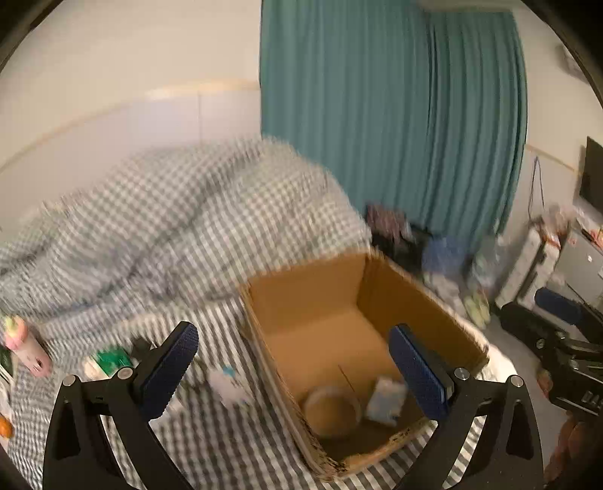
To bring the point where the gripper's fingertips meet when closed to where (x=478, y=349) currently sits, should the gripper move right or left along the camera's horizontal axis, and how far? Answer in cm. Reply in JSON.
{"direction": "right", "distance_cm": 22.1}

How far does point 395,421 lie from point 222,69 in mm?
1452

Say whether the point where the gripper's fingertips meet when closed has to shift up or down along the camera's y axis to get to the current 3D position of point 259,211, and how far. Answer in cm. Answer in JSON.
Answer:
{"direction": "up", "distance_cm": 12.8}

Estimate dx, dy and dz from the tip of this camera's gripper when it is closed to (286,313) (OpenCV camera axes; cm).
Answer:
(-0.9, 5.9, 25.9)

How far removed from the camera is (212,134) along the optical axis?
3.437 feet

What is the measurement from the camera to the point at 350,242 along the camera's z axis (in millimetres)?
532

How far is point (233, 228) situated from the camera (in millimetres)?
436

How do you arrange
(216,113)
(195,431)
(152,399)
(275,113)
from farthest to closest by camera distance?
(275,113) > (216,113) > (195,431) > (152,399)

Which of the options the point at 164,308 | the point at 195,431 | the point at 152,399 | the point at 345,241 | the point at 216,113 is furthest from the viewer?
the point at 216,113

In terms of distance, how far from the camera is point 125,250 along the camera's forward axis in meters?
0.365

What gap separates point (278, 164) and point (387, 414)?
54.3 cm

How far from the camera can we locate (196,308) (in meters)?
0.457

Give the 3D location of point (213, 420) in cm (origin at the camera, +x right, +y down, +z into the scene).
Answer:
(-11.8, 24.4, 27.3)

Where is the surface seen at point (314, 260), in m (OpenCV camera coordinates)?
(0.034, 0.004, 0.354)

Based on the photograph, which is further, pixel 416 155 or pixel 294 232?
pixel 416 155

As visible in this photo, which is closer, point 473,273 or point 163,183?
point 163,183

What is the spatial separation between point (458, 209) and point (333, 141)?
1.290 metres

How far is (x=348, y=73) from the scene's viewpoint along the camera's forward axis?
1.154 meters

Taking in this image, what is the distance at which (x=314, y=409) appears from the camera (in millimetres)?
287

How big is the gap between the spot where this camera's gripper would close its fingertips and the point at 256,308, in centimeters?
23.7

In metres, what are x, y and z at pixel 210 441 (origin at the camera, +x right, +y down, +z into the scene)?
(-0.119, 0.263, 0.242)

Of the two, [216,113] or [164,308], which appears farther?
[216,113]

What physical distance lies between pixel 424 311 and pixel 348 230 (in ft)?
0.960

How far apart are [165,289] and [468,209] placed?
2165 mm

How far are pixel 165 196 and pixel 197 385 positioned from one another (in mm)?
347

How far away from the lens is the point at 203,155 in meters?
0.431

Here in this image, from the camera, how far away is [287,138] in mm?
1273
